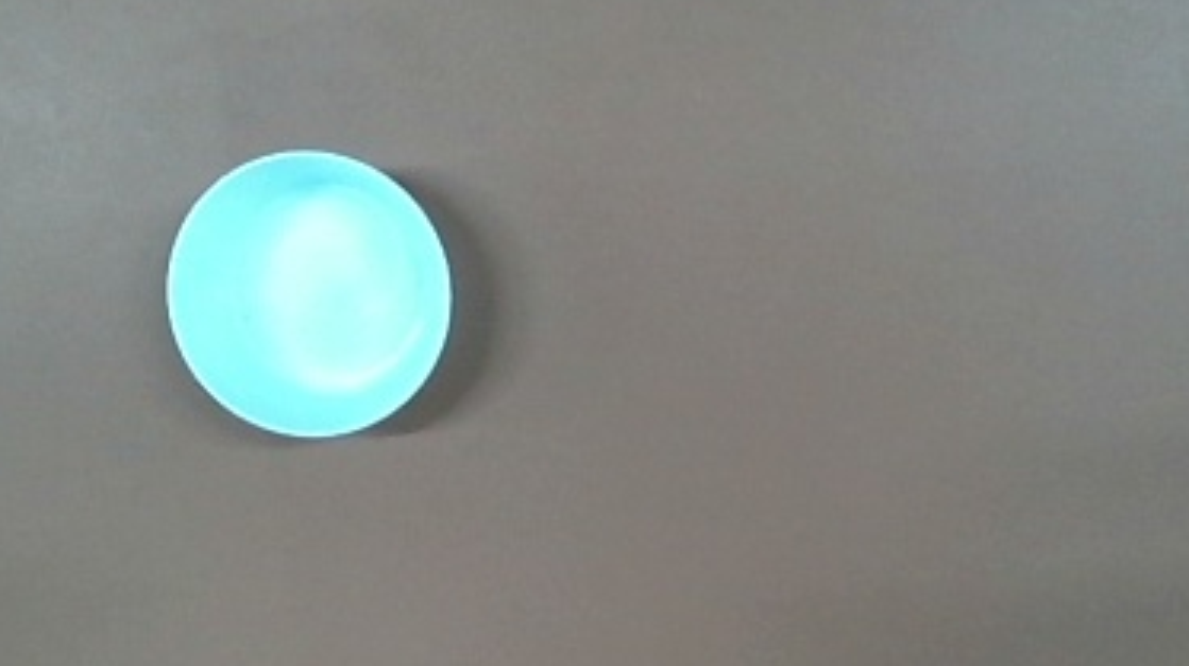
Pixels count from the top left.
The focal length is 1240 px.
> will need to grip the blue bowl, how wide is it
Roughly 0.121 meters
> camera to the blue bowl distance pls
Roughly 0.554 meters
